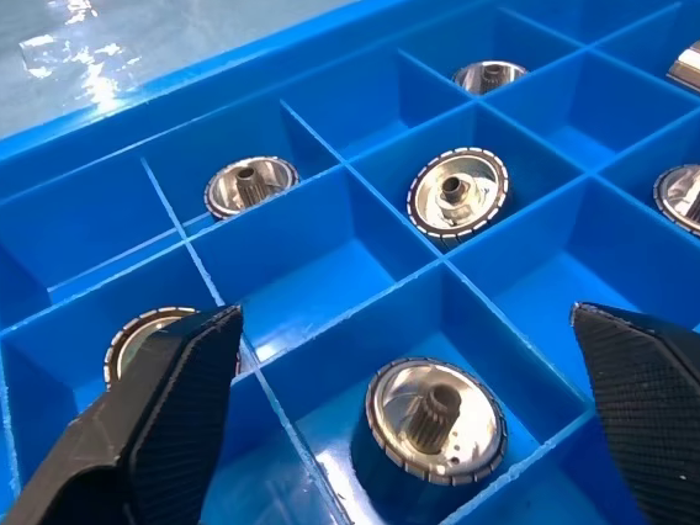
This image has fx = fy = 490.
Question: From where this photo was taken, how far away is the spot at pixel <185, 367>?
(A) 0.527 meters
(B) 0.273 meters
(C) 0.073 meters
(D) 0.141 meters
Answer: C

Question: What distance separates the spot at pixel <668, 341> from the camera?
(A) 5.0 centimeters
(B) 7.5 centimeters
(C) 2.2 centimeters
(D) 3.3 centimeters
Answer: B

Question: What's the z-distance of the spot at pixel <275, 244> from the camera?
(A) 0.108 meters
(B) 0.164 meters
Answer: B

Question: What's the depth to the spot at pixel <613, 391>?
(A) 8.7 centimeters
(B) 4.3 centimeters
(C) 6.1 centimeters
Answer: A

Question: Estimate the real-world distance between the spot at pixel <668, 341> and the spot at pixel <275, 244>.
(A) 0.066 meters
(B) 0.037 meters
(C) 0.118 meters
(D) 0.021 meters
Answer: C

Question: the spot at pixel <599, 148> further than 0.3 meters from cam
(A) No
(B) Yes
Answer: A

